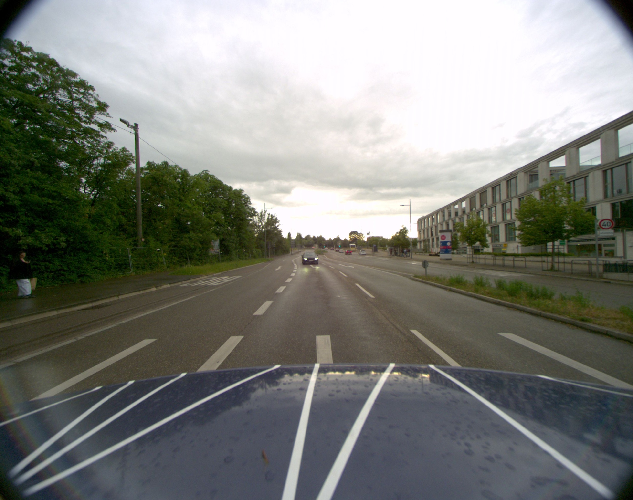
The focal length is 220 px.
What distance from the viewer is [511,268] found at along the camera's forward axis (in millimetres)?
18281

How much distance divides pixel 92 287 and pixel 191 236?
11.4 metres

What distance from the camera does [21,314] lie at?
6380 mm

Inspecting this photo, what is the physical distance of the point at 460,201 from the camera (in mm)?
58180

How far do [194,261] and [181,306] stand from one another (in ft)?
57.2

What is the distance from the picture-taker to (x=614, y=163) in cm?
2432

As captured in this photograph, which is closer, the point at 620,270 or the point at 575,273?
the point at 620,270

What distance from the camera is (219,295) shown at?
931 centimetres

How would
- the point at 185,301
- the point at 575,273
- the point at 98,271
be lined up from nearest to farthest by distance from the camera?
the point at 185,301 < the point at 98,271 < the point at 575,273

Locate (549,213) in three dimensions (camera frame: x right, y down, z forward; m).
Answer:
(16.12, -2.67, 15.46)

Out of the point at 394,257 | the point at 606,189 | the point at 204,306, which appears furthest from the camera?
the point at 394,257

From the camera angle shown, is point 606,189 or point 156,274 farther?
point 606,189

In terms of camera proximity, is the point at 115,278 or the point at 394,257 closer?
the point at 115,278

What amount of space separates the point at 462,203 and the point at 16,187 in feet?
231

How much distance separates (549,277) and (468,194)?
49.5 meters

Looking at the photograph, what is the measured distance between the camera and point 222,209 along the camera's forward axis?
1334 inches

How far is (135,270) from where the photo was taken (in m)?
16.0

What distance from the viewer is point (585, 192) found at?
27.7 metres

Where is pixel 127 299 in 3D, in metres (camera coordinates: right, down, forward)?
(-7.71, 1.89, 8.99)

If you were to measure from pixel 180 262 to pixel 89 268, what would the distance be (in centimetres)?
898

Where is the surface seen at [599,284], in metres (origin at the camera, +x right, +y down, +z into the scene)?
(14.00, 1.60, 11.05)

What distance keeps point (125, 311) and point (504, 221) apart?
54.4m

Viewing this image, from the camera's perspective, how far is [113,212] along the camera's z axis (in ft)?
49.0
